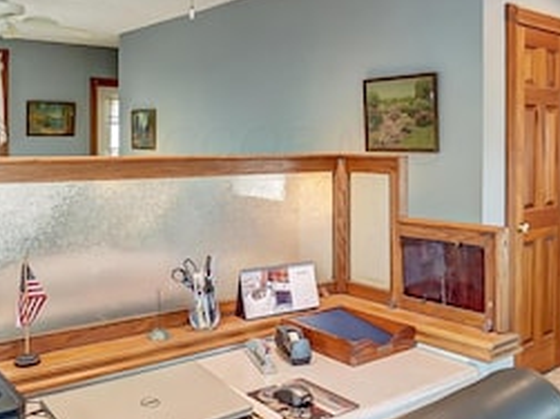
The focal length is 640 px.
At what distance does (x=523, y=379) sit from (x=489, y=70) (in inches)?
109

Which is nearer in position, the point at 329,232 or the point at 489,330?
the point at 489,330

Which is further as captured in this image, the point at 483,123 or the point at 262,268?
the point at 483,123

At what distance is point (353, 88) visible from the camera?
430cm

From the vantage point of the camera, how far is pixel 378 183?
2308 millimetres

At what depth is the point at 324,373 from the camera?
189cm

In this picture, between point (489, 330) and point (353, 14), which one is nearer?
point (489, 330)

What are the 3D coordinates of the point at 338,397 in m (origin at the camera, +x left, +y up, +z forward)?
(-0.15, -0.48, 1.71)

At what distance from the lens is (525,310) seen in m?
3.81

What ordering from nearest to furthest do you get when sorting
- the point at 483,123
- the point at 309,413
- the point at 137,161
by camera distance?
1. the point at 309,413
2. the point at 137,161
3. the point at 483,123

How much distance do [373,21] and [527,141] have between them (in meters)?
1.25

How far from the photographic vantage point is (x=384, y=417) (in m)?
1.68

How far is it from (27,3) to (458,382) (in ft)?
16.6

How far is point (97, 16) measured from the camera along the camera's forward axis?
20.0ft

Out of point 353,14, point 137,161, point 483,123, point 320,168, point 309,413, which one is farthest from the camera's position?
point 353,14

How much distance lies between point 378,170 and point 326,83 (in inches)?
92.4

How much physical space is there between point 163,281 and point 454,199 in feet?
7.09

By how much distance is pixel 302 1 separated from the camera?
4658mm

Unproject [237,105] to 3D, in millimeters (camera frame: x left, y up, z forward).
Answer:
(353, 902, 5431)

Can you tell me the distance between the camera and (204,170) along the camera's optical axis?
6.85 feet

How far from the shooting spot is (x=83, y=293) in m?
1.91

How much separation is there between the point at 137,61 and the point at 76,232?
528 cm

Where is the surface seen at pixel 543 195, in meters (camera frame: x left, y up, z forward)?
(-1.63, 0.10, 3.92)
